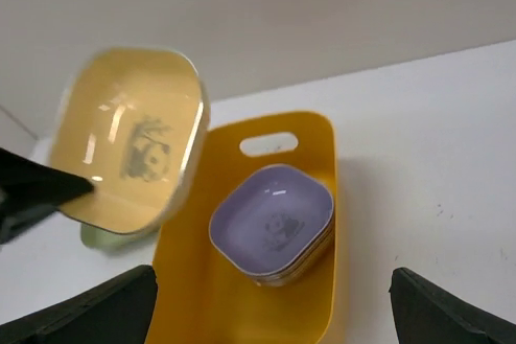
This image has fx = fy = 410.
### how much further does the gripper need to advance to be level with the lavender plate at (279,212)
28.2 centimeters from the fingertips.

